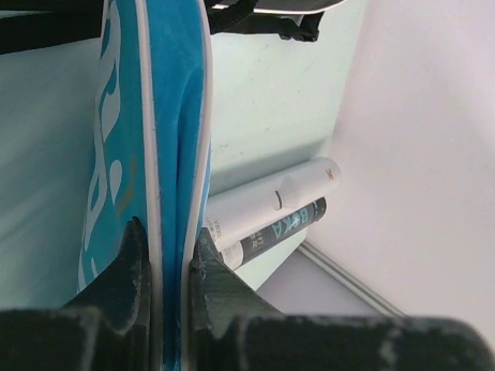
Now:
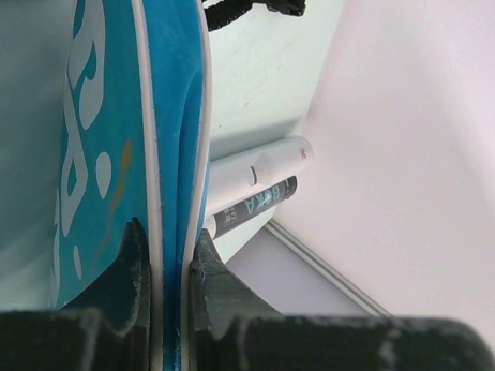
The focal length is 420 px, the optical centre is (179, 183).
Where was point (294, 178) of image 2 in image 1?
[322, 200]
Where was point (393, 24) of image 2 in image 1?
[413, 41]
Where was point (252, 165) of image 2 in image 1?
[276, 189]
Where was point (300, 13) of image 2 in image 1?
[314, 39]
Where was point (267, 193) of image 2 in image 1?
[295, 216]
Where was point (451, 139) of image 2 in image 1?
[484, 154]
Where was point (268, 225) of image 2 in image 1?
[301, 248]
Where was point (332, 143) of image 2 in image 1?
[360, 162]
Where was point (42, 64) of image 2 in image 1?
[62, 107]
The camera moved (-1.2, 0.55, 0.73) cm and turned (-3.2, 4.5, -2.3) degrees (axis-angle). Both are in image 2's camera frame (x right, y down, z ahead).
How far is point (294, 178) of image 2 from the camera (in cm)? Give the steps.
Match in image 1: (322, 200)
Lens distortion: small
Without the rotation = (322, 200) rotated by (3.2, -4.5, 2.3) degrees = (286, 181)
Parallax in x = 286 - 294 = -8 px, too small to triangulate
Depth by eye: about 75.5 cm
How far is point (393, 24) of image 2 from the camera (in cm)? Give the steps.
Match in image 1: (413, 41)
Lens distortion: small
Without the rotation = (413, 41) rotated by (3.2, -4.5, 2.3) degrees = (381, 29)
Parallax in x = 381 - 393 = -12 px
Pixels from centre = 381 - 179 = 202 px
Depth = (focal length * move right - pixels from centre * move ahead) / parallax = (420 * (-1.2) - 202 * 0.73) / (-12) = (-504 - 147.46) / (-12) = -651.46 / (-12) = 54.3 cm
